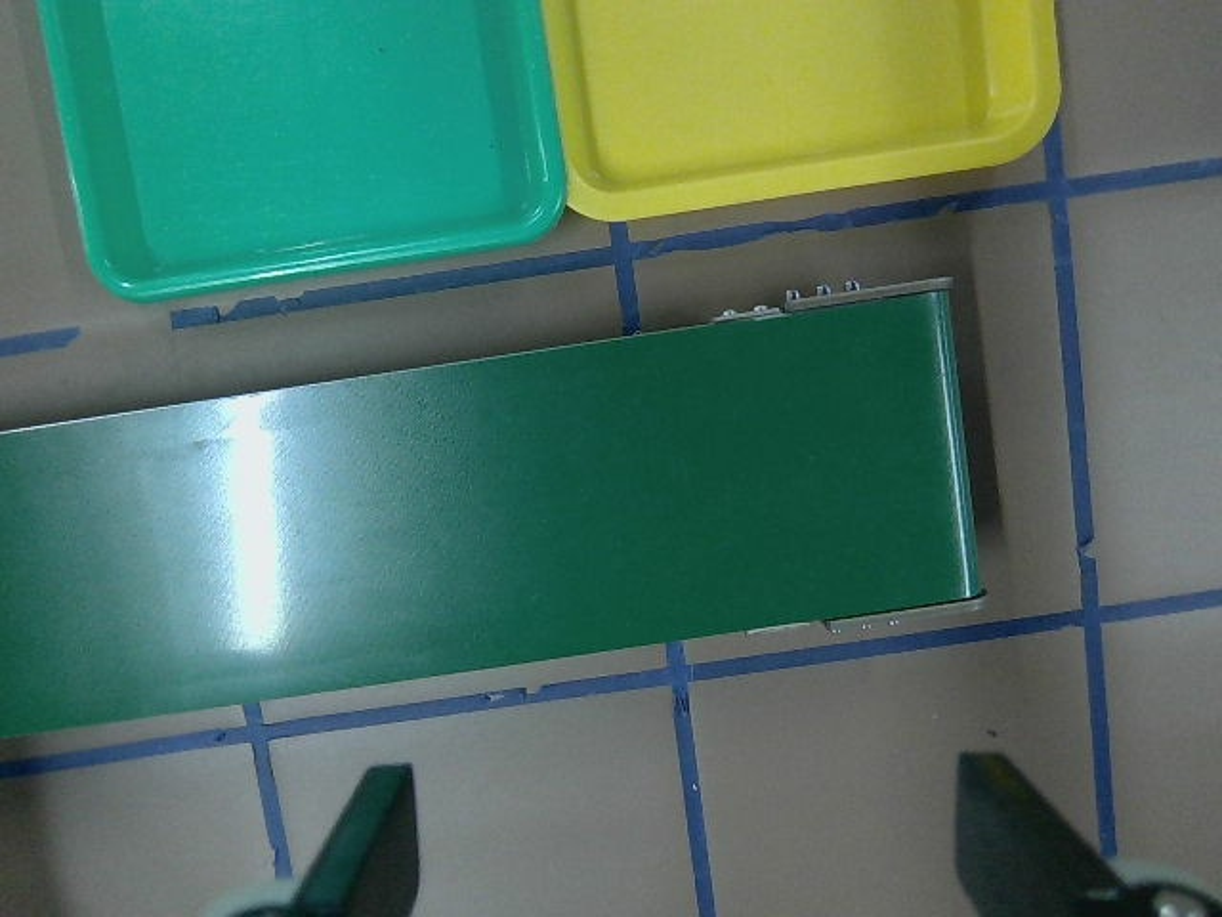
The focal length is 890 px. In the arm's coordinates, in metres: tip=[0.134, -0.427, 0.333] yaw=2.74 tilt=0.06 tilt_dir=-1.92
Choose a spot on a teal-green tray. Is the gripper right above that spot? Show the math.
Teal-green tray: pixel (252, 142)
Where the gripper would land: (644, 552)
Gap right in the image ≈ -0.202 m
Gap up in the image ≈ 0.215 m
Image right, in the arm's axes = (cos(yaw), sin(yaw)) = (cos(2.74), sin(2.74)) = (-0.920, 0.391)
Image up, in the arm's axes = (-sin(yaw), cos(yaw)) = (-0.391, -0.920)
Move = gap right × image right + gap up × image up = -0.202 × (-0.920, 0.391) + 0.215 × (-0.391, -0.920) = (0.102, -0.277) m
Target = tip + move = (0.134, -0.427) + (0.102, -0.277) = (0.236, -0.704) m
Distance to move = √(0.102² + (-0.277)²) = 0.295 m
Lined up (within 0.02 m)? 0.295 ≥ 0.02, so no
